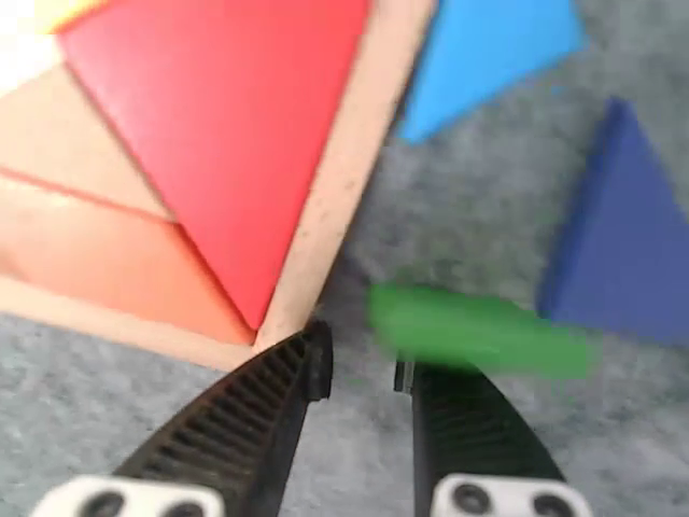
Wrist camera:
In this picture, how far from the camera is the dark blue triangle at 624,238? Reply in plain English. The camera is separated from the dark blue triangle at 624,238 by 0.108m.
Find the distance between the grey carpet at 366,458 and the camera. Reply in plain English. Measured from the camera, the grey carpet at 366,458 is 0.142m away.
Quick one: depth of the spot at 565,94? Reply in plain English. Looking through the camera, the spot at 565,94 is about 0.095m away.
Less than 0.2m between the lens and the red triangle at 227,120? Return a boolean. true
